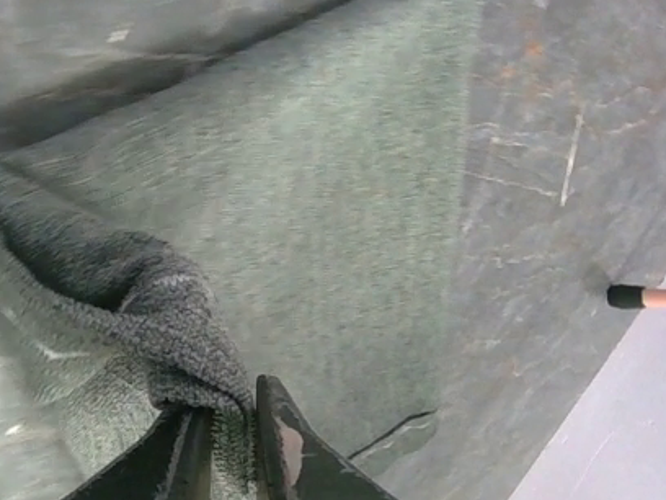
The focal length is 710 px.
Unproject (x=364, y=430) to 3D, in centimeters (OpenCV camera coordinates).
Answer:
(1.5, 9.1, 35.6)

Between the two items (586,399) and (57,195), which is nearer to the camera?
(57,195)

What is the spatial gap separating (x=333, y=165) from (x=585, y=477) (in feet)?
2.038

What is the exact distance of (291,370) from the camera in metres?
0.278

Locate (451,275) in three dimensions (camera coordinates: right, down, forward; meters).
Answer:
(0.057, 0.013, 0.361)

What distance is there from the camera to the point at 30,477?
0.210m

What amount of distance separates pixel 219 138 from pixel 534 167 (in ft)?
0.722

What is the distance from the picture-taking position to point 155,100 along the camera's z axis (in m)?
0.178

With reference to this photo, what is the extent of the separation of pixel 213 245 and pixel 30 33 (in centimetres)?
8.3

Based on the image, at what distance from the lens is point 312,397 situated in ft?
0.988

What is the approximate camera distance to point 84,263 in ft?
0.494

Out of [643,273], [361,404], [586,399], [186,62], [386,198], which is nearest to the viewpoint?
[186,62]

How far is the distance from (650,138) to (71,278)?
1.379 ft

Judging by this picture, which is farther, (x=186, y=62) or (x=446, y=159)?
(x=446, y=159)

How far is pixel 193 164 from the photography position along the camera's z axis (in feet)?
0.625

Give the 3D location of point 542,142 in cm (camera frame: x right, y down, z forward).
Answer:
(10.0, -5.1, 36.4)

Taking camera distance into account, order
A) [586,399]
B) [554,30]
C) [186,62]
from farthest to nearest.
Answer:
[586,399] > [554,30] > [186,62]

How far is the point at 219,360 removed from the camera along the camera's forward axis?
5.36 inches

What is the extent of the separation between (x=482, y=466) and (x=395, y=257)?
0.368 meters

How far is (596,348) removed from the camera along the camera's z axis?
66.5 centimetres

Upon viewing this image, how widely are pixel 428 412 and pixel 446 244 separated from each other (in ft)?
0.424

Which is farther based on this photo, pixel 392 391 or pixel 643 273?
pixel 643 273

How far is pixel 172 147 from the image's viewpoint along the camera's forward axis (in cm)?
18.3
